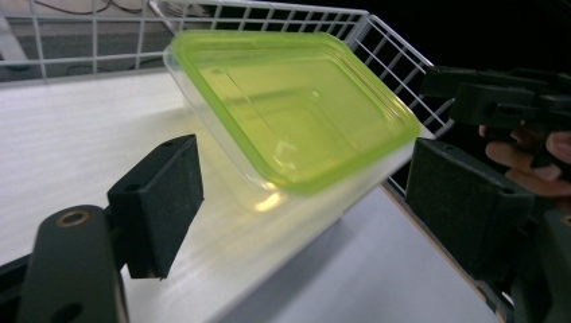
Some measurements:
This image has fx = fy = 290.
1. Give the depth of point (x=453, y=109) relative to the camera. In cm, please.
roughly 18.3 centimeters
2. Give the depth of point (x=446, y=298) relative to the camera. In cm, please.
roughly 46.9 centimeters
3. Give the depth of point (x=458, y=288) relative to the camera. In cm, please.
roughly 49.4 centimeters
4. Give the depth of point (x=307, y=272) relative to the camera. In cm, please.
roughly 38.4 centimeters
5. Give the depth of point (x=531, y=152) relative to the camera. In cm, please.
roughly 22.5 centimeters
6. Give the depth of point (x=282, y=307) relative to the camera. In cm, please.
roughly 34.3 centimeters
